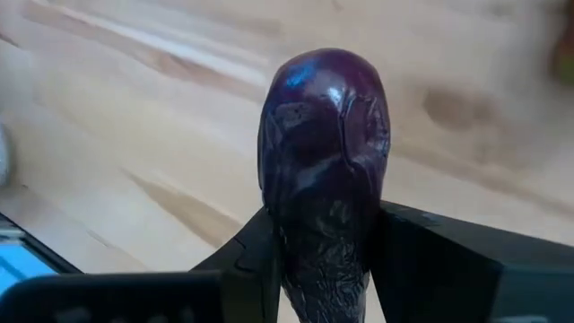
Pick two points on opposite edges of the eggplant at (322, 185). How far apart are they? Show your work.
True span ~ 3.4 cm
Endpoints: (259, 185), (381, 185)
Span in the image = 381 - 259 = 122 px
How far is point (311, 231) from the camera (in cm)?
8.0
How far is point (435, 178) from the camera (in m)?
0.157
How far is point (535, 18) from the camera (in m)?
0.133
